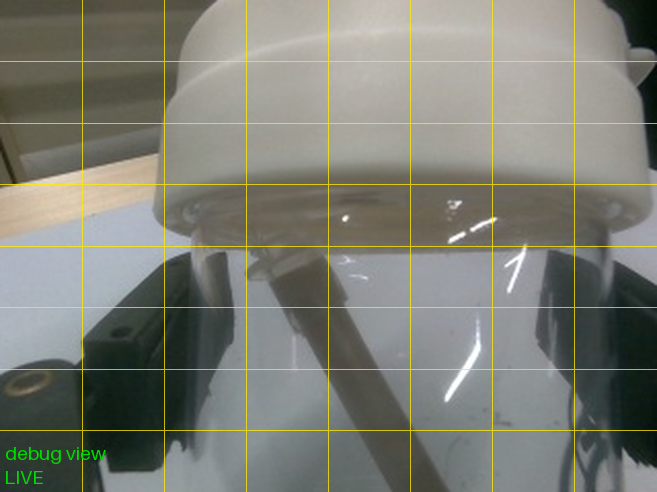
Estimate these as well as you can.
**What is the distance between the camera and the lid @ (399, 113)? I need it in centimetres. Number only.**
5.5

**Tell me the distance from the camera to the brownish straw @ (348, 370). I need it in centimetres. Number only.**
6.1

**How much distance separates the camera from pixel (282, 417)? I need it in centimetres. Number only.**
6.5

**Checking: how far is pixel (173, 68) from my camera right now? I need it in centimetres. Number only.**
136.5

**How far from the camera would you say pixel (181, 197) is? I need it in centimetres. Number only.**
7.0

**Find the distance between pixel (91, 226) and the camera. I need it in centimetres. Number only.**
24.2

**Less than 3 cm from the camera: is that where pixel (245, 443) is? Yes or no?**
no

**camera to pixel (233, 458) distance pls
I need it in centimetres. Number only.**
6.9

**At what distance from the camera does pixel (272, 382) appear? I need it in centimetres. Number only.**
6.5

